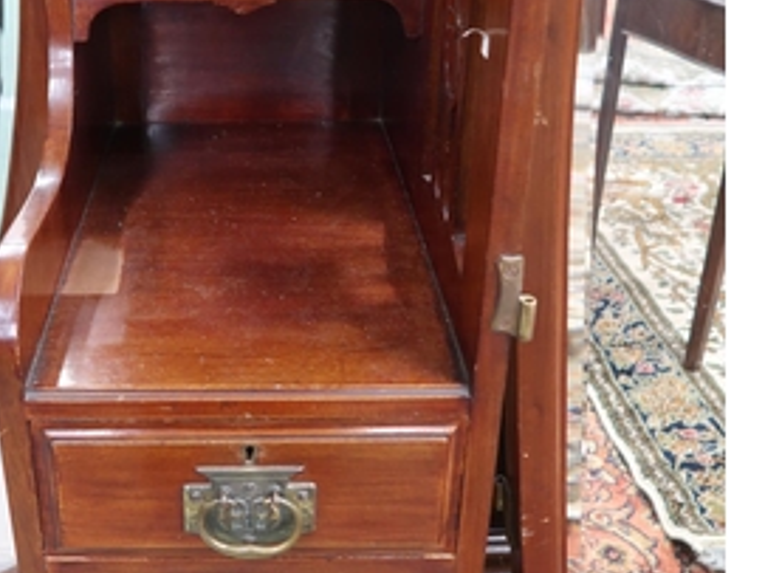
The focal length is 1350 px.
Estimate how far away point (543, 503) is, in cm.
89.0
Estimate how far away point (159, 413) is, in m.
0.810
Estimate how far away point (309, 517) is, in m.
0.832
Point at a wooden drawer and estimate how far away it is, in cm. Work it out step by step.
Location: (173, 475)
Endpoints: (43, 486), (450, 486)
Apparent size = 450 - 43 = 407 px
Actual size ~ 25.0 cm
Distance = focal length * actual size / apparent size = 1350 * 25.0 / 407 = 82.9 cm
